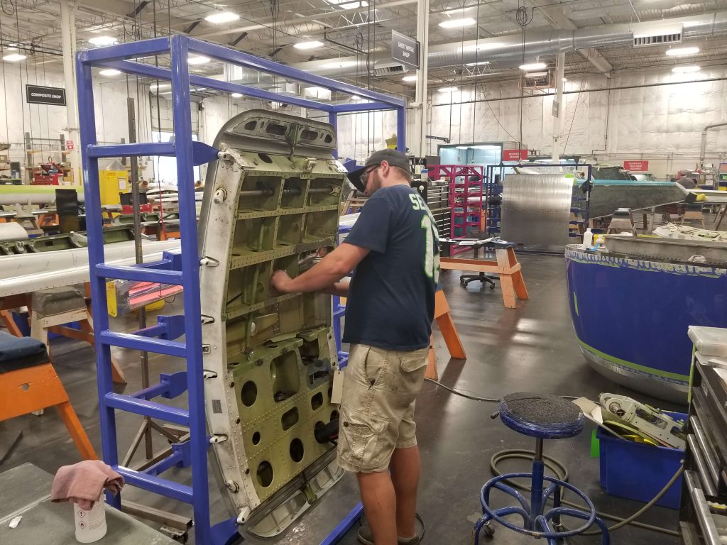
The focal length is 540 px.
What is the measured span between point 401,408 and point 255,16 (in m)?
14.6

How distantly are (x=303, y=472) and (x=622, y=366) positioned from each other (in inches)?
111

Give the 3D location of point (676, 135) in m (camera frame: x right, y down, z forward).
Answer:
(10.85, -4.76, 18.53)

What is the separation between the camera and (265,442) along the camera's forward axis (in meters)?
2.40

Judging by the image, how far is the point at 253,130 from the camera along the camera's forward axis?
209 cm

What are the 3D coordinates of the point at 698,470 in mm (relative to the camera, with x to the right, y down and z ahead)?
(1203, 712, 1920)

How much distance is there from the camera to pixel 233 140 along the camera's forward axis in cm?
204

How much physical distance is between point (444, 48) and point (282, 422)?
1282 centimetres

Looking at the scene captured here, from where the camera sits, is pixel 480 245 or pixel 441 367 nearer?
pixel 441 367

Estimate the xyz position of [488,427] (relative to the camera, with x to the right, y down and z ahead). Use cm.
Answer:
(88, 110, 379)

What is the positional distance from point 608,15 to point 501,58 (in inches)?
148

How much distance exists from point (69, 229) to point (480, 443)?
17.4ft

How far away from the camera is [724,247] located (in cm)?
369

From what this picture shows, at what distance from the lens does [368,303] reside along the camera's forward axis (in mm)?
2229

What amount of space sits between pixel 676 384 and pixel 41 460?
14.2 ft

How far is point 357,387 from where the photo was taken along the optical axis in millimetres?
2211

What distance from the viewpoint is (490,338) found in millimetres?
5879

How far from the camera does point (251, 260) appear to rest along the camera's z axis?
2.19 meters

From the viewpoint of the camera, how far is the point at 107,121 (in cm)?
2086

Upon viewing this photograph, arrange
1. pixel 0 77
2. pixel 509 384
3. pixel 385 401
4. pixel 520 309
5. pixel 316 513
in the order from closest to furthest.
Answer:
pixel 385 401
pixel 316 513
pixel 509 384
pixel 520 309
pixel 0 77

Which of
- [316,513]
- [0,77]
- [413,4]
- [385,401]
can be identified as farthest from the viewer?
[0,77]

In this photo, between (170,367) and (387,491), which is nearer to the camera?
(387,491)

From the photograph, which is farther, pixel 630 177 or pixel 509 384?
pixel 630 177
